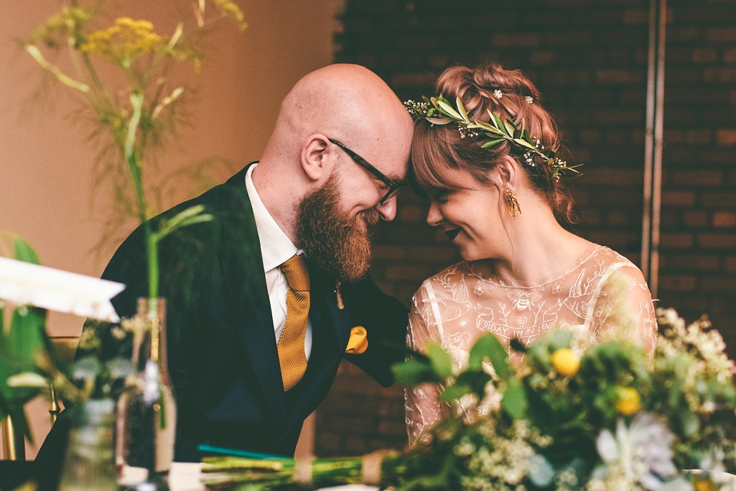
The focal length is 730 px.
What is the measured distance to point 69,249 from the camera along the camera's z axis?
2.13m

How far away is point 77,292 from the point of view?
2.90ft

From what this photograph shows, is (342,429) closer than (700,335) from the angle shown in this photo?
No

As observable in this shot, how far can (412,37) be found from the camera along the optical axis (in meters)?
3.70

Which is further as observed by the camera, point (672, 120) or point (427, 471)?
point (672, 120)

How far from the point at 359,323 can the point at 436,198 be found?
42cm

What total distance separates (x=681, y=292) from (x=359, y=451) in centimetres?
176

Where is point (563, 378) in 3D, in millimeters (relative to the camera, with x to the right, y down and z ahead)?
(233, 159, 867)

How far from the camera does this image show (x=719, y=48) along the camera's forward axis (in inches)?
129

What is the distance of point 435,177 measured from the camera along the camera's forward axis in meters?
1.87

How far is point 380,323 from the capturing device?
6.84 ft

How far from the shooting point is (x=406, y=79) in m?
3.71

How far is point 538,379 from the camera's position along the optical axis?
850mm

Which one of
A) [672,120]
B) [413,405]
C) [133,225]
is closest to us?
[413,405]

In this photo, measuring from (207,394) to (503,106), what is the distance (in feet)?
3.37

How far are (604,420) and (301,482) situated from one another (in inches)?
16.0

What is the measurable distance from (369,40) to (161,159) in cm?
167

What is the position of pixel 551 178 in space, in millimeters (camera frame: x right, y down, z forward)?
(482, -176, 1909)

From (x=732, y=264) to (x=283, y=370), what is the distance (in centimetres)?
241

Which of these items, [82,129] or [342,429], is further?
[342,429]

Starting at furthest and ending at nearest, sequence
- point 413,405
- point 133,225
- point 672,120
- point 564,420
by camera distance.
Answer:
point 672,120 > point 133,225 > point 413,405 > point 564,420

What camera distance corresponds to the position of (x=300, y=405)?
181 centimetres

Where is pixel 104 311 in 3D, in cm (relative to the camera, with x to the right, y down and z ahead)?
(-31, 8, 86)
